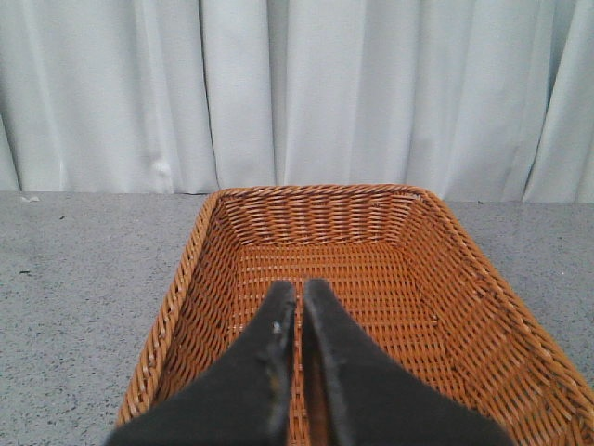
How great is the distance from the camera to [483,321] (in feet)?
1.069

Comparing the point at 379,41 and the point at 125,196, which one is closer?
the point at 379,41

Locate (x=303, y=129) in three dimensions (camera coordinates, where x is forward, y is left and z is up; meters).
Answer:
(0.601, -0.007, 0.098)

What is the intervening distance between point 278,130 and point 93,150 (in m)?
0.252

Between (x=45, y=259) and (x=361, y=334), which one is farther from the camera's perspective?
(x=45, y=259)

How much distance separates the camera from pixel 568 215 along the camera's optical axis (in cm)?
60.4

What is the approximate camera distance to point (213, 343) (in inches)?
13.20

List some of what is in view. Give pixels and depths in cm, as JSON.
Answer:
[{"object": "brown basket", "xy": [233, 232], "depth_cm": 48.0}]

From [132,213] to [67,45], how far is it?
0.711 feet

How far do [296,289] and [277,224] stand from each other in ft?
1.271

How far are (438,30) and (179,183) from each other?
0.393 meters

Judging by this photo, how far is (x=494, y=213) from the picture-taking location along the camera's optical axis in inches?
23.85

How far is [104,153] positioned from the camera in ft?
2.042

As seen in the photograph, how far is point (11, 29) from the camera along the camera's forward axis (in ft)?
1.857

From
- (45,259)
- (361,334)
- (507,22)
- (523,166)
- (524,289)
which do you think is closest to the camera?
(361,334)

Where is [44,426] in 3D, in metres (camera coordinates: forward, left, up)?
(0.296, 0.163, -0.143)

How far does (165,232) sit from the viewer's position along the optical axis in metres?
0.540

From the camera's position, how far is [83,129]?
0.607 metres
